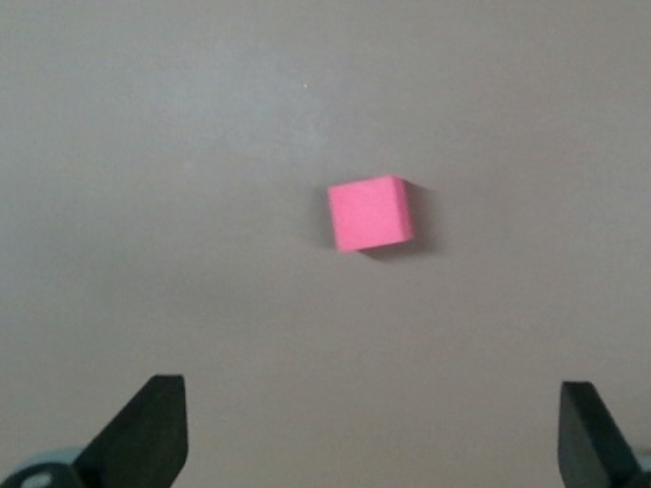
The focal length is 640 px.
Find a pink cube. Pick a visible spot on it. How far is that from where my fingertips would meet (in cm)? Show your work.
Where the fingertips would meet: pixel (373, 415), depth: about 16.4 cm
Pink cube: pixel (369, 208), depth: about 56.0 cm
Forward = object depth - fingertip depth = 56.0 - 16.4 = 39.6 cm
Right of the fingertips: about -2.8 cm
Down from the fingertips: about -3.3 cm
Total distance = sqrt(forward^2 + right^2 + down^2) = sqrt(39.6^2 + (-2.8)^2 + (-3.3)^2) = 39.8 cm
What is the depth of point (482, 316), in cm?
59.9
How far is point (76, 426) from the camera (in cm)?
65.5
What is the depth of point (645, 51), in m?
0.59
